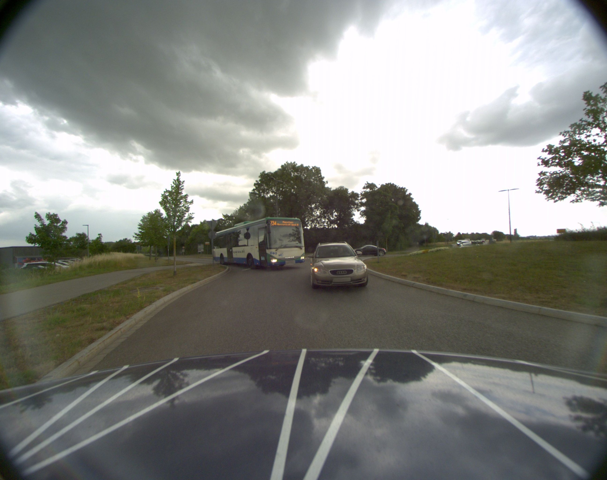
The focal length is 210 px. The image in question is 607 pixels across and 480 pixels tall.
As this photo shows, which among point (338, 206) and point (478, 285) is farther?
point (338, 206)

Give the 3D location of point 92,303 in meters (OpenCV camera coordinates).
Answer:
(-6.23, 1.79, 6.25)

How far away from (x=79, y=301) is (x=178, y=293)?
2760 mm

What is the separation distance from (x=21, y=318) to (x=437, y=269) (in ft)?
42.3

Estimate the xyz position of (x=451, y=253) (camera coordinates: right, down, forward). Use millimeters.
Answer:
(8280, 618, 12054)

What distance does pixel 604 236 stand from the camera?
30.0 ft

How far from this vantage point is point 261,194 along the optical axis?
38.4m

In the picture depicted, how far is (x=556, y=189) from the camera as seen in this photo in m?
11.0

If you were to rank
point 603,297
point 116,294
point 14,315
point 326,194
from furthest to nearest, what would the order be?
point 326,194 > point 116,294 > point 14,315 > point 603,297

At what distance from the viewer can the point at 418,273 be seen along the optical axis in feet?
28.4

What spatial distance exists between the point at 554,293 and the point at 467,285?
1.70 m

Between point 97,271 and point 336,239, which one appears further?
point 336,239

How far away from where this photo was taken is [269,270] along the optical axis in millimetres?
13263

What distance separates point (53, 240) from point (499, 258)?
33425mm

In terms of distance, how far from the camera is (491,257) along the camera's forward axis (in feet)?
29.4

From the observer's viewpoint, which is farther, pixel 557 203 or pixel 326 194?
pixel 326 194

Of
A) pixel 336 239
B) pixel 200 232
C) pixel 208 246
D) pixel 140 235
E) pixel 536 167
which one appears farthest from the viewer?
pixel 200 232

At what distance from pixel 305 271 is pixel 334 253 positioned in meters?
2.63

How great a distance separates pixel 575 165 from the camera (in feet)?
37.5

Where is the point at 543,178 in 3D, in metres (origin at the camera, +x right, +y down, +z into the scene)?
(13.52, -3.59, 12.09)

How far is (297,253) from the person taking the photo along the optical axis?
12.5m

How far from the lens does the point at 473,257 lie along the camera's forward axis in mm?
9350

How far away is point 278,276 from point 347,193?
118 feet
